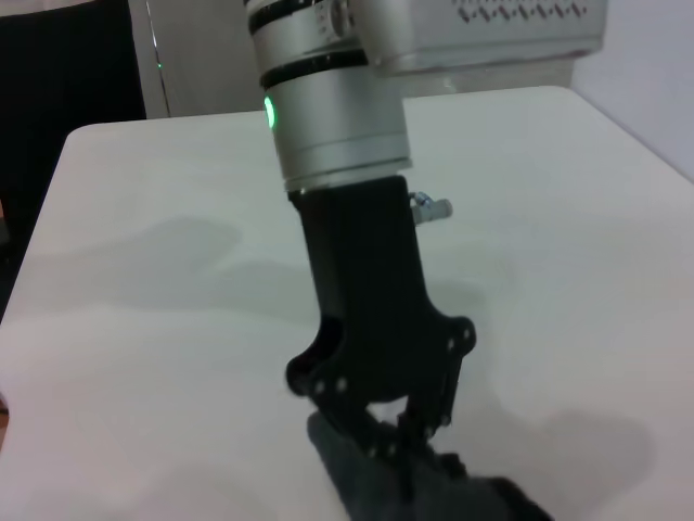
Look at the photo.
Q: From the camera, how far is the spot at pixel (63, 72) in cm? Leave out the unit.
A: 125.5
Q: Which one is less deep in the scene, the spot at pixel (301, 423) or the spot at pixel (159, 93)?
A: spot at pixel (301, 423)
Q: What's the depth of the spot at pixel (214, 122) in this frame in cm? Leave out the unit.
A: 74.1
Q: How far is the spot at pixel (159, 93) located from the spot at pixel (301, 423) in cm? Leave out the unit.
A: 162.2
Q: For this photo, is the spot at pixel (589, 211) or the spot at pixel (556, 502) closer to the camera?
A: spot at pixel (556, 502)
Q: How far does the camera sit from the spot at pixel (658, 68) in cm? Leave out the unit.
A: 64.6
